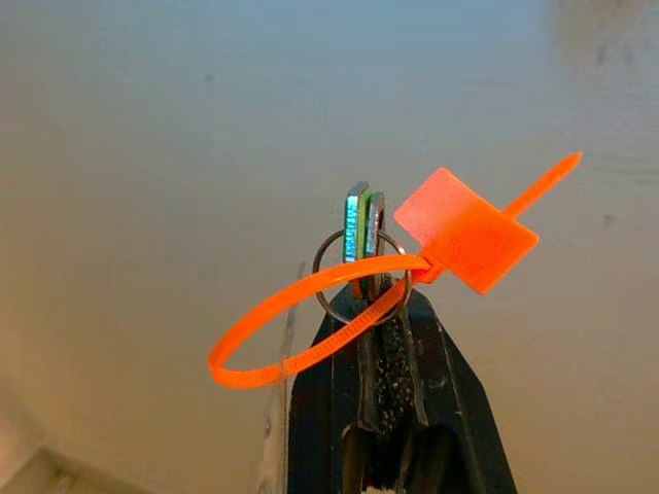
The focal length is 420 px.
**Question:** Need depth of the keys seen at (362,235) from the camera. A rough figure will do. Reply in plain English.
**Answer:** Maybe 0.09 metres.

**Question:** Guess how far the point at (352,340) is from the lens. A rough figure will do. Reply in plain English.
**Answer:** 0.08 metres.

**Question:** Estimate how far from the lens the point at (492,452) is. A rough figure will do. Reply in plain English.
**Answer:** Roughly 0.06 metres.

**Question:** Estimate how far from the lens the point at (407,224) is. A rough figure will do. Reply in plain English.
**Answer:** Roughly 0.08 metres from the viewpoint.

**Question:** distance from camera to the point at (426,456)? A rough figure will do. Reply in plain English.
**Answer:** The camera is 0.07 metres from the point at (426,456).

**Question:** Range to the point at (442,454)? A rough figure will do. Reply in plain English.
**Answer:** Roughly 0.07 metres from the viewpoint.

